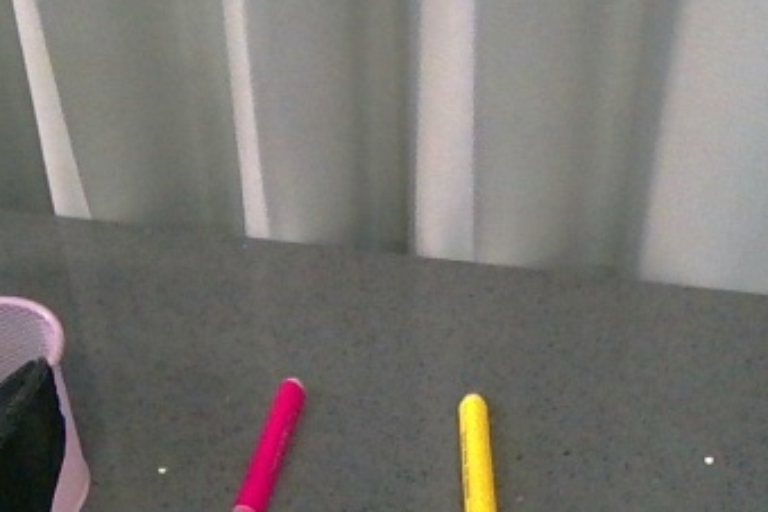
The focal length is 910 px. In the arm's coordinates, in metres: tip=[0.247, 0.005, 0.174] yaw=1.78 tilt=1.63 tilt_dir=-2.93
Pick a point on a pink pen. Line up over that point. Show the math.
Pink pen: at (254, 497)
Spot straight below the gripper: below the image
Error right in the image ~ -0.061 m
Error up in the image ~ 0.260 m
Image right, in the arm's axes = (cos(yaw), sin(yaw)) = (cos(1.78), sin(1.78)) = (-0.208, 0.978)
Image up, in the arm's axes = (-sin(yaw), cos(yaw)) = (-0.978, -0.208)
Move = error right * image right + error up * image up = -0.061 * (-0.208, 0.978) + 0.260 * (-0.978, -0.208) = (-0.242, -0.114) m
Target = tip + move = (0.247, 0.005) + (-0.242, -0.114) = (0.005, -0.109) m
Length of the move = sqrt((-0.242)**2 + (-0.114)**2) = 0.268 m
Lined up to begin with (within 0.02 m)? 0.268 >= 0.02, so no
